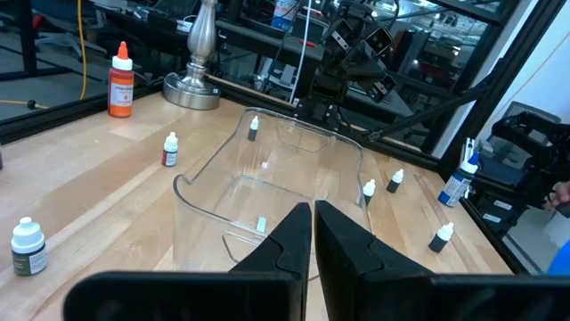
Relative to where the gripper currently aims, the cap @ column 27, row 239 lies 20.2 centimetres to the left and 6.9 centimetres down.
